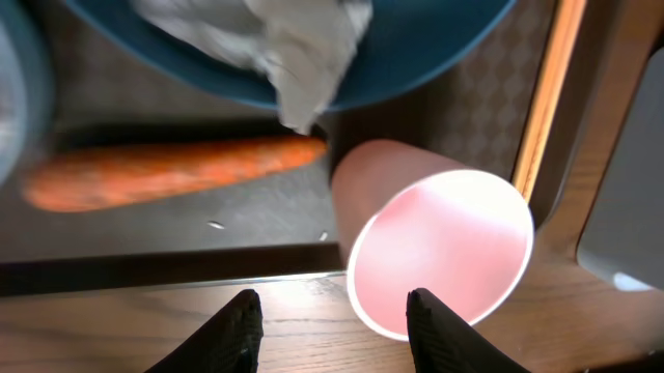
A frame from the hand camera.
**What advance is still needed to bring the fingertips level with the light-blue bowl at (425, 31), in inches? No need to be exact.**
It's 4 inches.

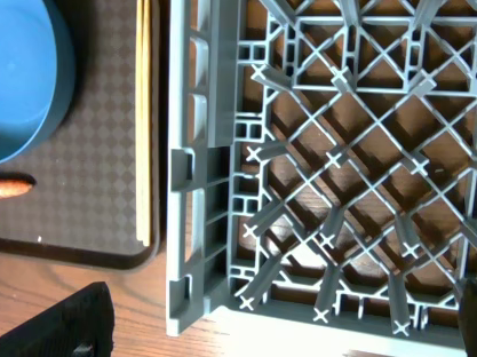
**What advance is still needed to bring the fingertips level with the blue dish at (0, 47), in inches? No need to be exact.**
It's 13 inches.

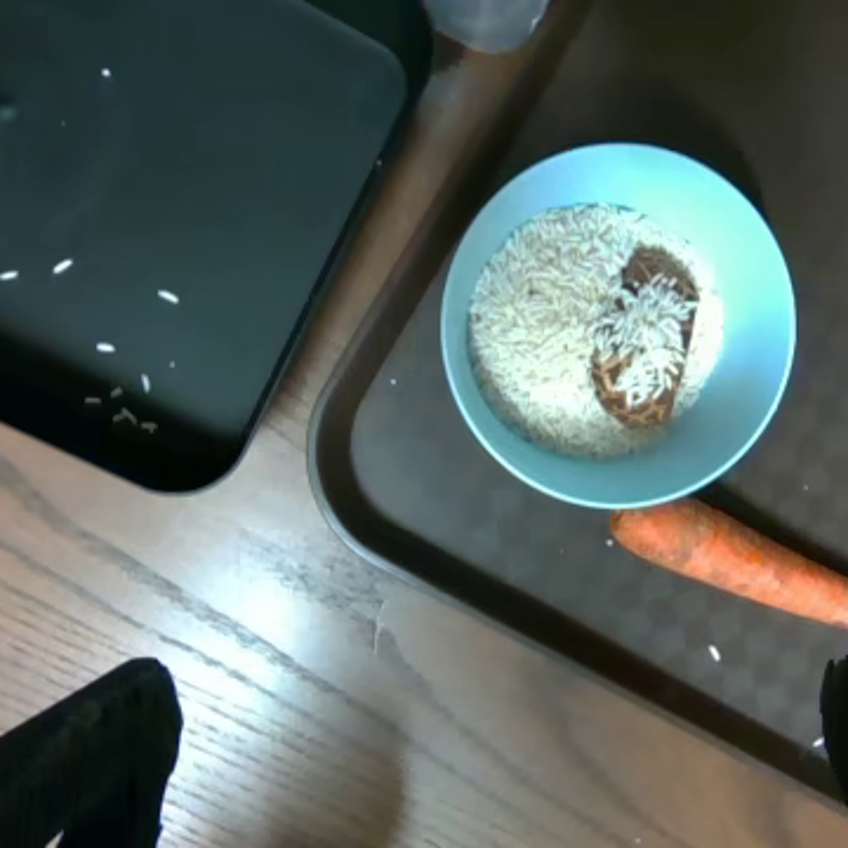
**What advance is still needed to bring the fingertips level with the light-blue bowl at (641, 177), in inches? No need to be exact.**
It's 8 inches.

